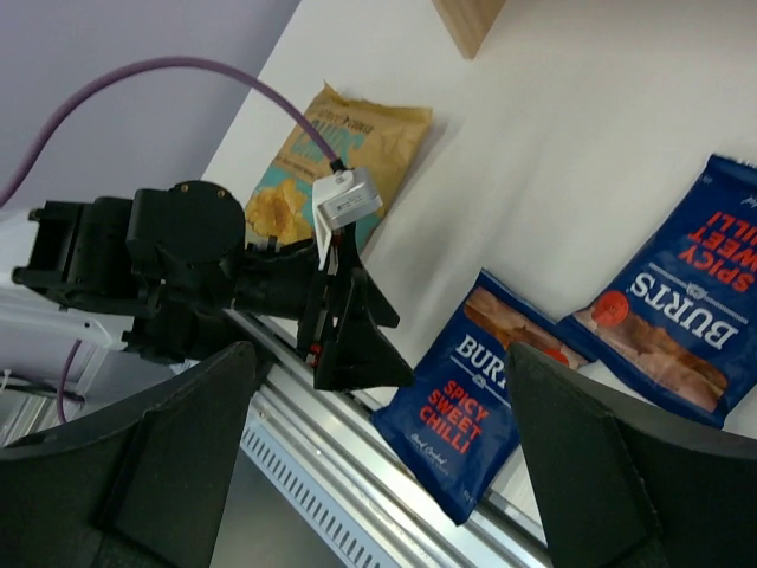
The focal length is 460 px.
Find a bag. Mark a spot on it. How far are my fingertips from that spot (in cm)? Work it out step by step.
Where the fingertips would meet: at (377, 349), depth ≈ 14.9 cm
Bag: at (447, 425), depth ≈ 41.8 cm
Forward = object depth - fingertip depth = 41.8 - 14.9 = 26.9 cm
Right of the fingertips ≈ 6.0 cm
Down from the fingertips ≈ 10.4 cm
Distance = √(forward² + right² + down²) = √(26.9² + 6.0² + 10.4²) = 29.5 cm
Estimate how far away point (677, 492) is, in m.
0.062
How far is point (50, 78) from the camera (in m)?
0.630
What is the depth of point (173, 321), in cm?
52.9
